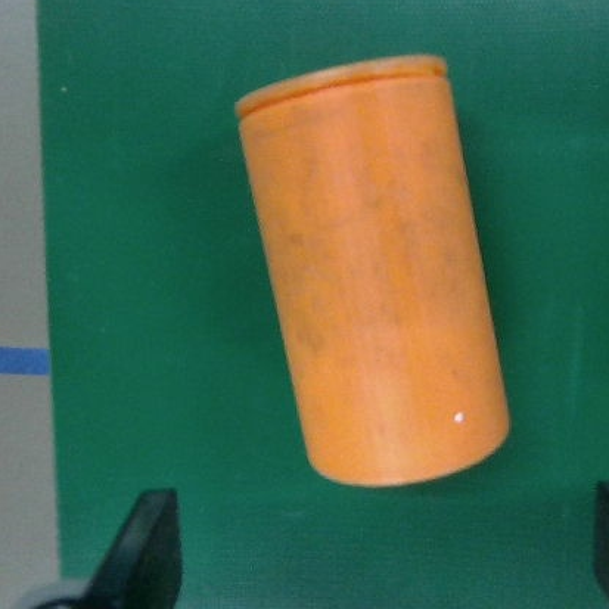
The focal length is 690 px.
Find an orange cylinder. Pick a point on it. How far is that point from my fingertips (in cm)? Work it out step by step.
Where the fingertips would meet: pixel (382, 502), depth ≈ 16.0 cm
Orange cylinder: pixel (373, 270), depth ≈ 13.3 cm
Ahead = object depth - fingertip depth = 13.3 - 16.0 = -2.7 cm
Right of the fingertips ≈ -0.4 cm
Down from the fingertips ≈ -5.5 cm
Straight-line distance = sqrt(ahead^2 + right^2 + down^2) = sqrt((-2.7)^2 + (-0.4)^2 + (-5.5)^2) = 6.1 cm
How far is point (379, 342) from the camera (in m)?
0.135
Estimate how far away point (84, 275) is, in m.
0.176
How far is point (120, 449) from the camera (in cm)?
18.1
